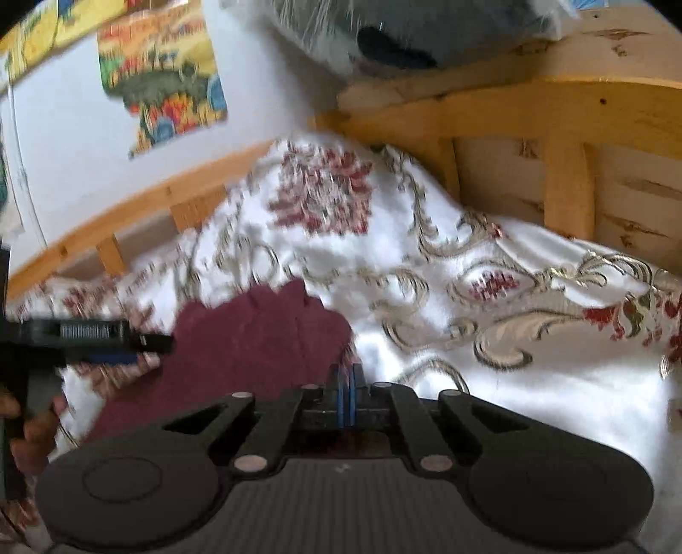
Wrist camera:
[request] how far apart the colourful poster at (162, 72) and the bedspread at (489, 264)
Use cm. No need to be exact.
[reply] 73 centimetres.
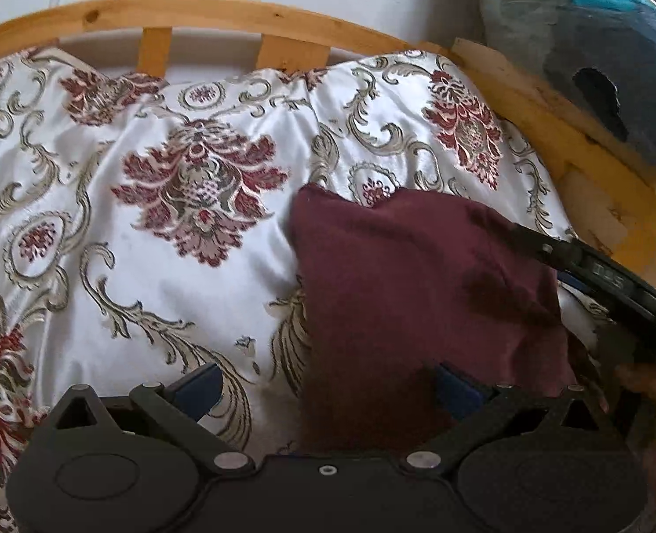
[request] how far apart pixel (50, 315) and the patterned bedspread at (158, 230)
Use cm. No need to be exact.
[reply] 11 centimetres.
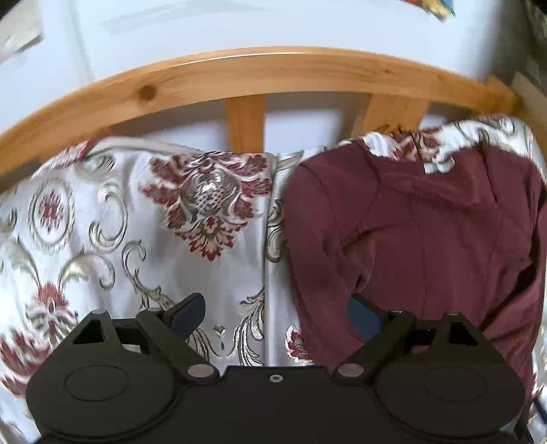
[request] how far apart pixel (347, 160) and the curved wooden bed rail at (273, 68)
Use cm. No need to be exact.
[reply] 14 centimetres.
